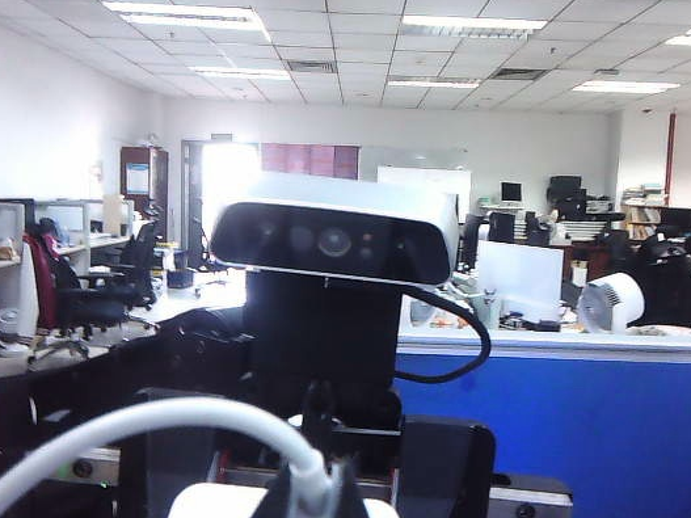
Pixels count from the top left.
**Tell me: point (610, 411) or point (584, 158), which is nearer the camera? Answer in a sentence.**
Of the two, point (610, 411) and point (584, 158), the one nearest the camera is point (610, 411).

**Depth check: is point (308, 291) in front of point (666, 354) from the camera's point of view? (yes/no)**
Yes

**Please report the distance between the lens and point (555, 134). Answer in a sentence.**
The scene depth at point (555, 134) is 6905 millimeters.

